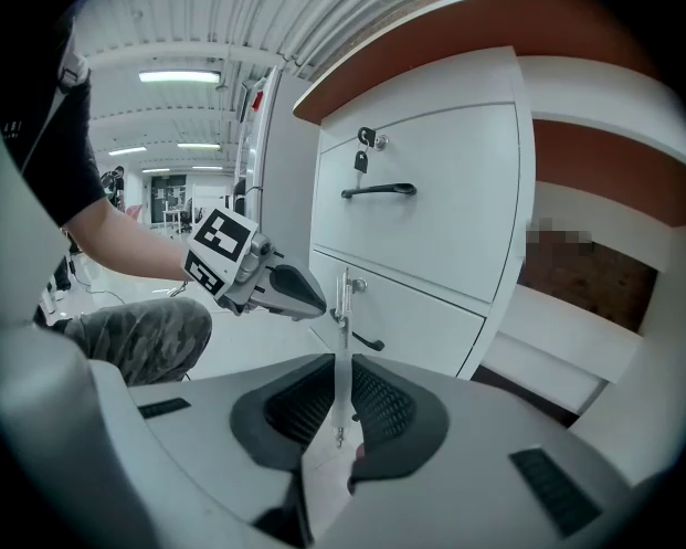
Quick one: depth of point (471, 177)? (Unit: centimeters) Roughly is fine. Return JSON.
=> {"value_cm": 11}
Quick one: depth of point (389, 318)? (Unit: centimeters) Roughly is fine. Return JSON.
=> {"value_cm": 20}
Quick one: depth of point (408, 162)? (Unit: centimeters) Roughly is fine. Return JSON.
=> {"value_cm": 16}
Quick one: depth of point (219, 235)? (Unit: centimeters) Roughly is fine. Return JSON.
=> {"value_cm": 16}
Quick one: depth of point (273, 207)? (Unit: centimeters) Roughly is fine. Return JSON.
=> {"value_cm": 97}
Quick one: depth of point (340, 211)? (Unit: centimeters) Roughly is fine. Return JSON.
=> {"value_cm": 26}
